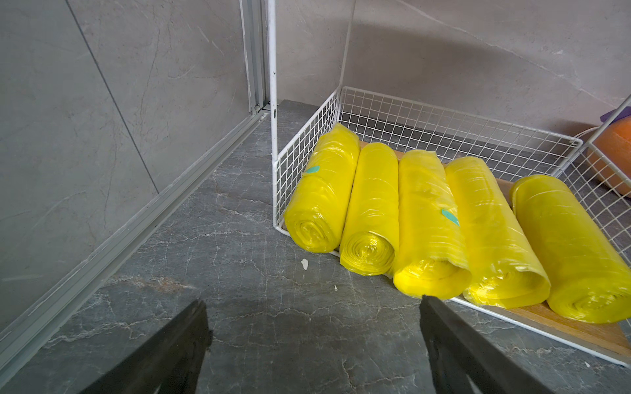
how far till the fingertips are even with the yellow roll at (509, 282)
I'd say 5.7 centimetres.
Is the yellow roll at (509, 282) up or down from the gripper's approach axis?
Move down.
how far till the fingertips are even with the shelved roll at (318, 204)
I'd say 8.9 centimetres.
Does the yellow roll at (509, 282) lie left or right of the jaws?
My answer: right.
